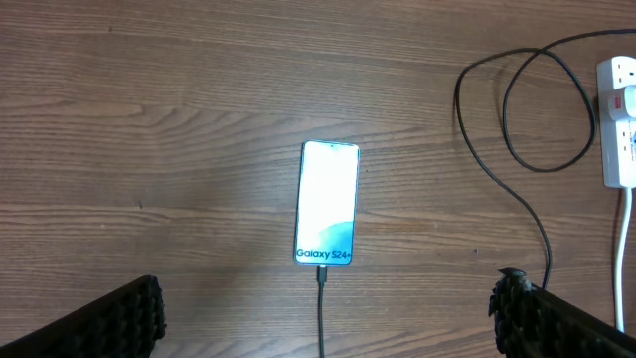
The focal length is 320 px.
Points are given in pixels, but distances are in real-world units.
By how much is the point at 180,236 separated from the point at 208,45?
0.241 metres

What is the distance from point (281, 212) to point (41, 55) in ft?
1.097

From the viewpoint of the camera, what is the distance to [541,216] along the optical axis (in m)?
0.489

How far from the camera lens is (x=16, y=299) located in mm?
352

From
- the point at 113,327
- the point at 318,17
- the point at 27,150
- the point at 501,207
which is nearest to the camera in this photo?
the point at 113,327

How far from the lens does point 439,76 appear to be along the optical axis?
0.470 m

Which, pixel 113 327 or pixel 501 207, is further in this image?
pixel 501 207

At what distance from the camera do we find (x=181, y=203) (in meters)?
0.391

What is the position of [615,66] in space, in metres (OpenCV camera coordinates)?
(0.466, -0.179, 0.503)

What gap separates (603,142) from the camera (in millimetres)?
516

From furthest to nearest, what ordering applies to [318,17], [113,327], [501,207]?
[501,207] → [318,17] → [113,327]

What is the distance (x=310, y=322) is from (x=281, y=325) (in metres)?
0.037

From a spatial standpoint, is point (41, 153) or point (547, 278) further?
point (547, 278)

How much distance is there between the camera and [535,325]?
0.081m

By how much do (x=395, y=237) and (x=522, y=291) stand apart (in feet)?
1.189

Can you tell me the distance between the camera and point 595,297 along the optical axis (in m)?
0.499

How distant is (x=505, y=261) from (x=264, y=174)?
1.215 ft

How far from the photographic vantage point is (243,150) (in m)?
0.409

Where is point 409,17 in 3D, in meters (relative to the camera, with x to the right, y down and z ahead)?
(0.132, -0.236, 0.467)

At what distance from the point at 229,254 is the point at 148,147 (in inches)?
6.35

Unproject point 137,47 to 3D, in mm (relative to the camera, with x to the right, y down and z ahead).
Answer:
(-222, -162, 392)

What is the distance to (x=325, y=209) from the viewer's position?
0.417 metres
